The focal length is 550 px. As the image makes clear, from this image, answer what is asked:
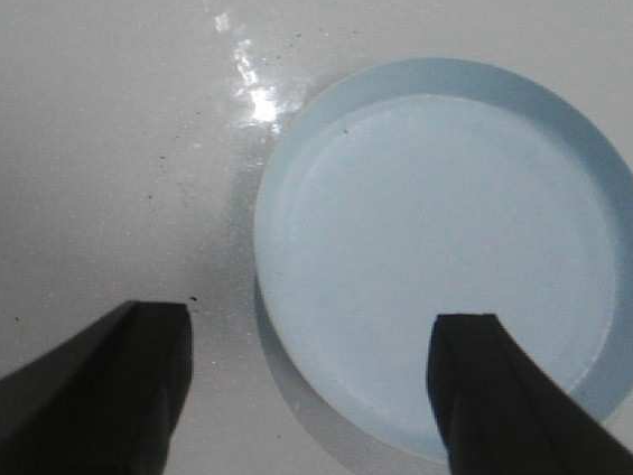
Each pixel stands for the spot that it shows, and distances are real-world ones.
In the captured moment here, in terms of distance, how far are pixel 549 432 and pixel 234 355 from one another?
0.599 ft

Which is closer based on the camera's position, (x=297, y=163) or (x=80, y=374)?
(x=80, y=374)

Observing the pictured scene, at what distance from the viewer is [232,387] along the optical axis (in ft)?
0.791

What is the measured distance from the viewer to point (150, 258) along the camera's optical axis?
25.6 centimetres

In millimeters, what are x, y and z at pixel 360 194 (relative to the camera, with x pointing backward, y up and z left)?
(-273, 22, -22)

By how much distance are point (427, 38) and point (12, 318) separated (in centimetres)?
25.1

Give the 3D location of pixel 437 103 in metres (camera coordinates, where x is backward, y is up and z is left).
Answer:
(-0.292, 0.072, -0.065)

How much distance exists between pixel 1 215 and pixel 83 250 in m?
0.042

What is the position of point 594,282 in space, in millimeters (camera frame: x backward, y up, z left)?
(-268, -22, -134)

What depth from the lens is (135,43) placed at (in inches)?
11.43

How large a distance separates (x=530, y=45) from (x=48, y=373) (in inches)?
11.98

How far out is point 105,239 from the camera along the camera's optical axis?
0.257 metres

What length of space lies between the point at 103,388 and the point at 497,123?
257 mm

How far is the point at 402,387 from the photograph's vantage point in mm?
246

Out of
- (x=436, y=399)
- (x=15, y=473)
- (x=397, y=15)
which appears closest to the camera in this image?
(x=15, y=473)

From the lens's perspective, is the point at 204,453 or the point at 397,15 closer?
the point at 204,453

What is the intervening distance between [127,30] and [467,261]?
214 millimetres

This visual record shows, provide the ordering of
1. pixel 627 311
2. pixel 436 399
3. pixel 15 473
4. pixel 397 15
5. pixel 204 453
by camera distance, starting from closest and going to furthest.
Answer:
pixel 15 473 → pixel 436 399 → pixel 204 453 → pixel 627 311 → pixel 397 15

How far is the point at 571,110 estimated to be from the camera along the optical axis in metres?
0.278

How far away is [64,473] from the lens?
0.230ft

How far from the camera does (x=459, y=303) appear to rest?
0.259m

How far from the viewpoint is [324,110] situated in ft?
0.934

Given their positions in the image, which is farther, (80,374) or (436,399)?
(436,399)
